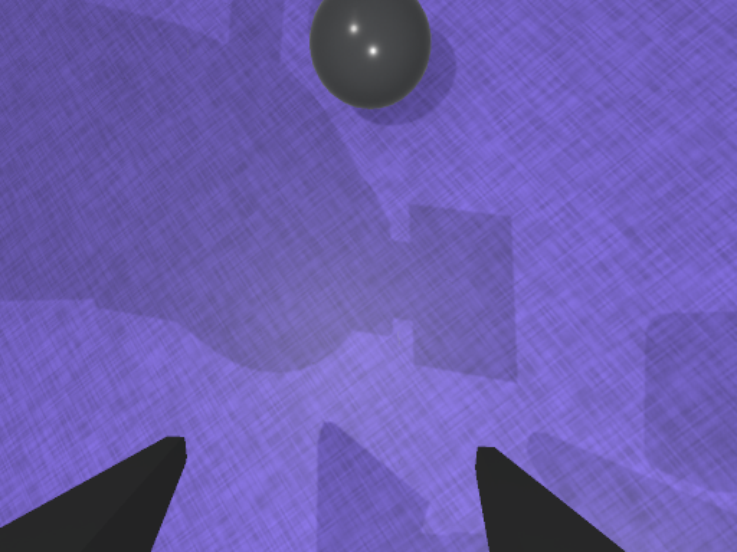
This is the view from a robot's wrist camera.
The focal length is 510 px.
[INFO] pixel column 387, row 485 left-right relation to gripper: right
[INFO] pixel column 123, row 436 left/right of gripper: left
[INFO] pixel column 387, row 485 approach depth from fingertips: 3.8 cm
[INFO] pixel column 733, row 352 offset from fingertips: right 12.1 cm, up 0.7 cm and forward 4.1 cm
